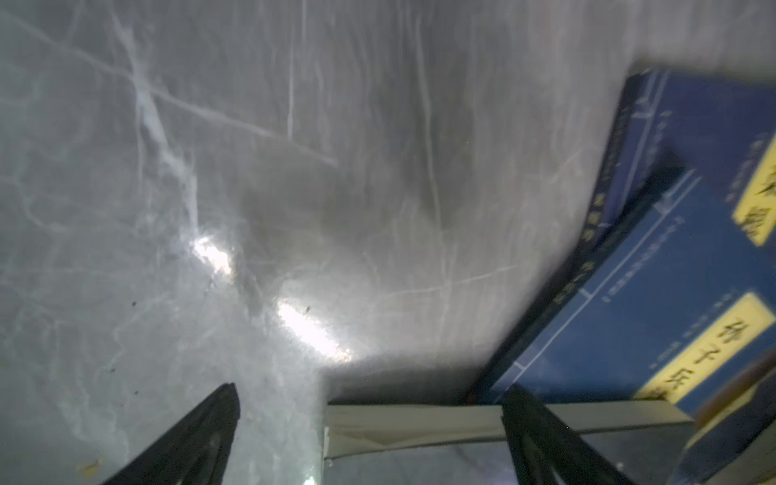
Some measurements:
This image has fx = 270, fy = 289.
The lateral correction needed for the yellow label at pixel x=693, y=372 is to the right.
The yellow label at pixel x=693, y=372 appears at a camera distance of 157 millimetres.
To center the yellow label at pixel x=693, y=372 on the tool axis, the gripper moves 188 millimetres right and 44 millimetres down.
